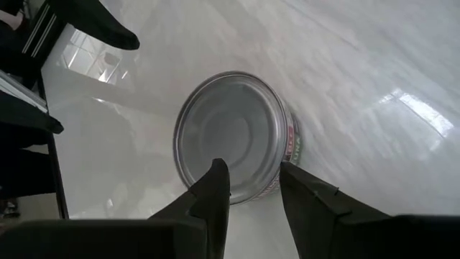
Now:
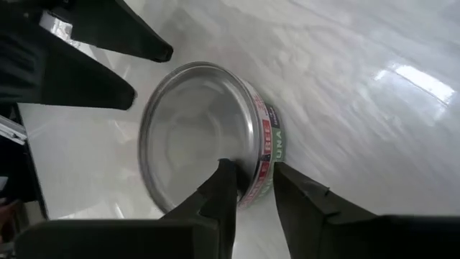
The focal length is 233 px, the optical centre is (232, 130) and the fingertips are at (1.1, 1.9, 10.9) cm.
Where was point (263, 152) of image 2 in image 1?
[286, 153]
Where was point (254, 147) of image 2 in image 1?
[279, 148]
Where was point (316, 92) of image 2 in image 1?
[334, 111]
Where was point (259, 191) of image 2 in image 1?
[276, 184]
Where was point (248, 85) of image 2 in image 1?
[280, 97]
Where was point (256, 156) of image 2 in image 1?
[280, 155]
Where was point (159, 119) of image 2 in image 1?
[196, 114]
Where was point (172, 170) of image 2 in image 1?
[201, 160]
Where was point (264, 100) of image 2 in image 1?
[289, 110]
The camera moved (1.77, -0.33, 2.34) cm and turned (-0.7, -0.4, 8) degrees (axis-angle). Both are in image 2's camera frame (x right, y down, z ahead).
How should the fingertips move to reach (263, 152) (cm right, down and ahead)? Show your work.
In image 1: (286, 153)
Lens distortion: small
Corrected for the turn = (286, 153) rotated by (0.7, 0.4, -8) degrees = (290, 142)
Shift in x = 290 − 263 = 27 px
Pixels from centre = 290 − 232 = 58 px
Depth = (focal length × move right − pixels from centre × move ahead) / shift = (233 × 1.77 − 58 × 2.34) / 27 = (412.41 − 135.72) / 27 = 276.69 / 27 = 10.2 cm
Right of the camera = (x − centre x) × depth / focal length = (263 − 232) × 10.2 / 233 = 1.4 cm
Down from the camera = (y − centre y) × depth / focal length = (152 − 130) × 10.2 / 233 = 1.0 cm
Offset = (right, down, depth) − fingertips = (1.4, 1.0, 10.2) − (1.1, 1.9, 10.9) = (0.3, -0.9, -0.7) cm
Between the fingers? maybe
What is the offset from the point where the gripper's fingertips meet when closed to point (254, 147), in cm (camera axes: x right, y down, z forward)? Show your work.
In image 1: (279, 148)
Lens distortion: small
Corrected for the turn = (279, 148) rotated by (0.7, 0.4, -8) degrees = (283, 138)
Shift in x = 283 − 254 = 29 px
Pixels from centre = 283 − 232 = 51 px
Depth = (focal length × move right − pixels from centre × move ahead) / shift = (233 × 1.77 − 51 × 2.34) / 29 = (412.41 − 119.34) / 29 = 293.07 / 29 = 10.1 cm
Right of the camera = (x − centre x) × depth / focal length = (254 − 232) × 10.1 / 233 = 1.0 cm
Down from the camera = (y − centre y) × depth / focal length = (147 − 130) × 10.1 / 233 = 0.7 cm
Offset = (right, down, depth) − fingertips = (1.0, 0.7, 10.1) − (1.1, 1.9, 10.9) = (-0.1, -1.2, -0.8) cm
Between the fingers? maybe
